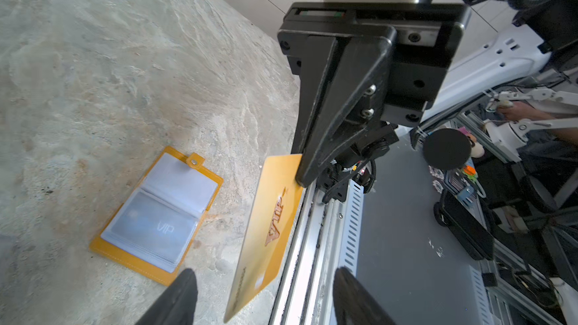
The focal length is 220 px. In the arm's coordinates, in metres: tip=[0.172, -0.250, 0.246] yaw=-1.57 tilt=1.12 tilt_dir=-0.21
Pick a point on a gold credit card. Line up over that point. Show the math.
Gold credit card: at (267, 226)
Spot straight below the gripper: (241, 286)
Gap right in the image ≈ 0.009 m
Gap up in the image ≈ 0.026 m
Image right, in the arm's axes = (cos(yaw), sin(yaw)) = (cos(-1.57), sin(-1.57)) = (0.001, -1.000)
Image up, in the arm's axes = (-sin(yaw), cos(yaw)) = (1.000, 0.001)
Move = gap right × image right + gap up × image up = 0.009 × (0.001, -1.000) + 0.026 × (1.000, 0.001) = (0.026, -0.009) m
Target = tip + move = (0.172, -0.250) + (0.026, -0.009) = (0.198, -0.259) m
Length of the move = √(0.026² + (-0.009)²) = 0.028 m
Lined up before moving (within 0.02 m)? 0.028 ≥ 0.02, so no
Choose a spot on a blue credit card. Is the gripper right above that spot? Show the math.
Blue credit card: at (153, 226)
Spot straight below the gripper: (241, 286)
Gap right in the image ≈ -0.055 m
Gap up in the image ≈ 0.082 m
Image right, in the arm's axes = (cos(yaw), sin(yaw)) = (cos(-1.57), sin(-1.57)) = (0.001, -1.000)
Image up, in the arm's axes = (-sin(yaw), cos(yaw)) = (1.000, 0.001)
Move = gap right × image right + gap up × image up = -0.055 × (0.001, -1.000) + 0.082 × (1.000, 0.001) = (0.082, 0.055) m
Target = tip + move = (0.172, -0.250) + (0.082, 0.055) = (0.254, -0.195) m
Length of the move = √(0.082² + 0.055²) = 0.099 m
Lined up (within 0.02 m)? 0.099 ≥ 0.02, so no
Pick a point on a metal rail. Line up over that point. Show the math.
Metal rail: at (322, 250)
Spot straight below the gripper: (241, 286)
Gap right in the image ≈ 0.225 m
Gap up in the image ≈ 0.078 m
Image right, in the arm's axes = (cos(yaw), sin(yaw)) = (cos(-1.57), sin(-1.57)) = (0.001, -1.000)
Image up, in the arm's axes = (-sin(yaw), cos(yaw)) = (1.000, 0.001)
Move = gap right × image right + gap up × image up = 0.225 × (0.001, -1.000) + 0.078 × (1.000, 0.001) = (0.078, -0.225) m
Target = tip + move = (0.172, -0.250) + (0.078, -0.225) = (0.250, -0.475) m
Length of the move = √(0.078² + (-0.225)²) = 0.238 m
Lined up before moving (within 0.02 m)? 0.238 ≥ 0.02, so no
